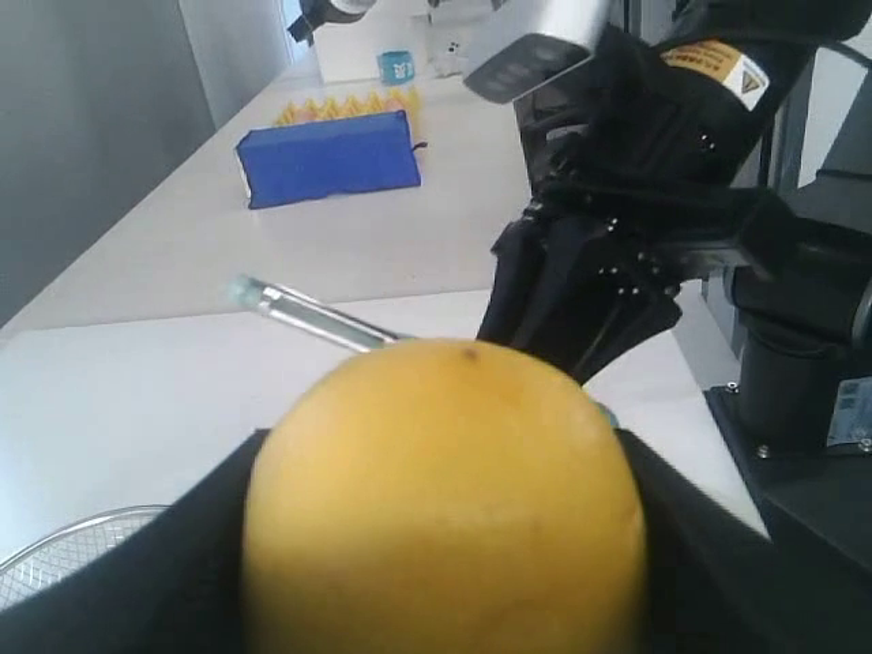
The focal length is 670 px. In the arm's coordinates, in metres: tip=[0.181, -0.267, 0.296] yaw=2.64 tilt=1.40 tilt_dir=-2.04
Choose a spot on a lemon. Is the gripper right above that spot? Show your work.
Lemon: at (443, 506)
Where the gripper would land: below the image
Error right in the image ≈ 0.005 m
Error up in the image ≈ -0.032 m (measured parallel to the ground, though from here the point appears above the landing spot)
Image right, in the arm's axes = (cos(yaw), sin(yaw)) = (cos(2.64), sin(2.64)) = (-0.877, 0.481)
Image up, in the arm's axes = (-sin(yaw), cos(yaw)) = (-0.481, -0.877)
Move = error right * image right + error up * image up = 0.005 * (-0.877, 0.481) + (-0.032) * (-0.481, -0.877) = (0.011, 0.030) m
Target = tip + move = (0.181, -0.267) + (0.011, 0.030) = (0.192, -0.237) m
Length of the move = sqrt(0.011^2 + 0.030^2) = 0.032 m
Lined up (within 0.02 m)? 0.032 >= 0.02, so no
